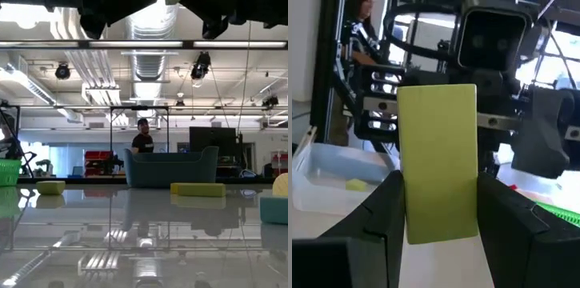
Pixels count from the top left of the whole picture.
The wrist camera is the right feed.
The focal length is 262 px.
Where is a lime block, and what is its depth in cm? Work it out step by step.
Pixel: (438, 161)
Opposite edges: (436, 84), (440, 240)
Size in pixels = sqrt((440 - 436)^2 + (240 - 84)^2) = 156 px
Actual size: about 5.9 cm
Distance from the camera = focal length * actual size / size in pixels = 262 * 5.9 / 156 = 9.9 cm
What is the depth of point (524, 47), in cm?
19.1
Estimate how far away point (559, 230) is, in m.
0.061
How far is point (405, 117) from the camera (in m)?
0.096
